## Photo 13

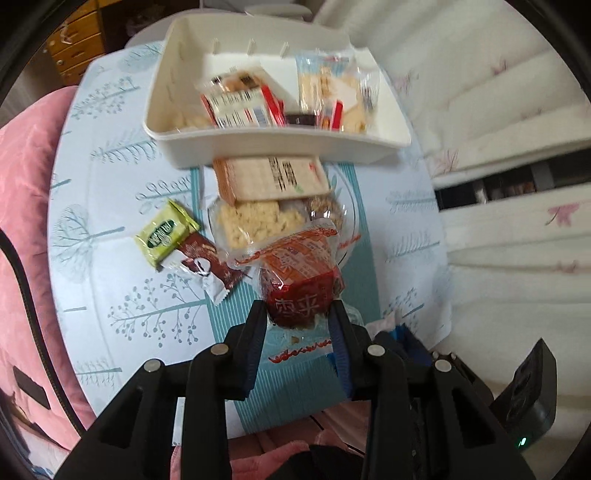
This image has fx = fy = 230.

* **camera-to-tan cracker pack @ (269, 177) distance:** 23.4 cm
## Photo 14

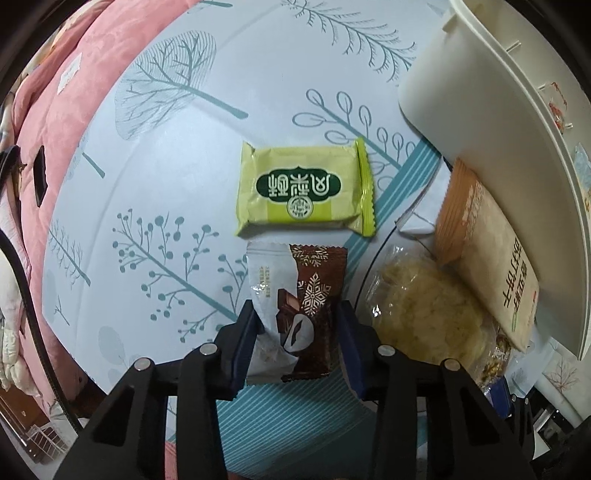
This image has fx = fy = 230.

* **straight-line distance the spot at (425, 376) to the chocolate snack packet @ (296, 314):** 6.2 cm
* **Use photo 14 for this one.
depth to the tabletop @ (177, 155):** 11.0 cm
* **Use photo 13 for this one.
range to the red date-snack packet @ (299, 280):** 11.0 cm
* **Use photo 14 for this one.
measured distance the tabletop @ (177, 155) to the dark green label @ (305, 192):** 7.6 cm
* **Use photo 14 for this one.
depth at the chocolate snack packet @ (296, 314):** 10.1 cm
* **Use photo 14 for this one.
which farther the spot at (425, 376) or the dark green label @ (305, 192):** the dark green label @ (305, 192)
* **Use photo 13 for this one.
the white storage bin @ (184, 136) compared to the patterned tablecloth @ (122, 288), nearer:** the white storage bin
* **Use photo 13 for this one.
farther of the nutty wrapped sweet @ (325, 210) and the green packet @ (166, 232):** the nutty wrapped sweet
